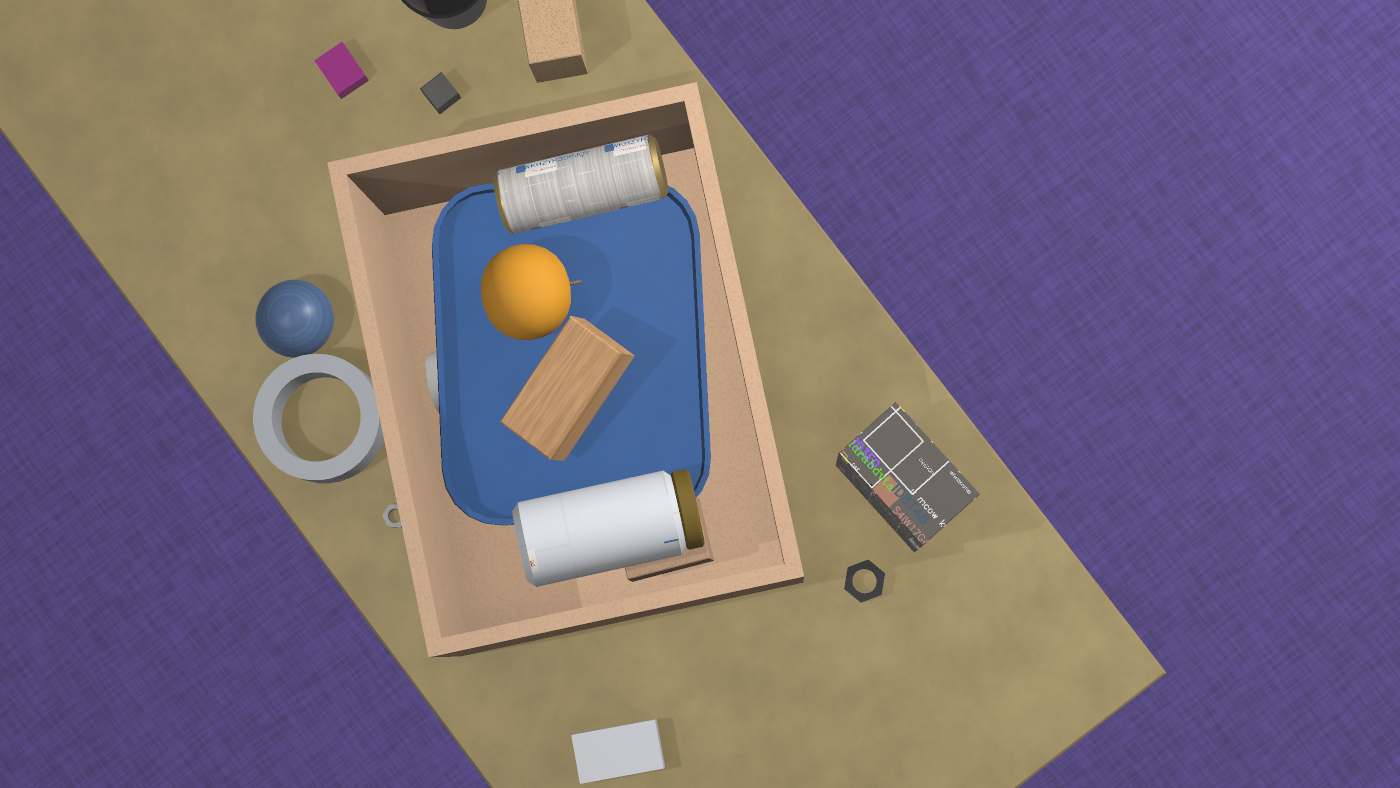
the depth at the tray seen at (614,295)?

Around 7.8 ft

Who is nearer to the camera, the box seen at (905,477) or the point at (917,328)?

The box seen at (905,477)

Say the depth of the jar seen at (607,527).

Around 7.5 ft

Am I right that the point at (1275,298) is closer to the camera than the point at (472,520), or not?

No

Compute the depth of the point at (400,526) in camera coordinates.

Around 8.1 ft

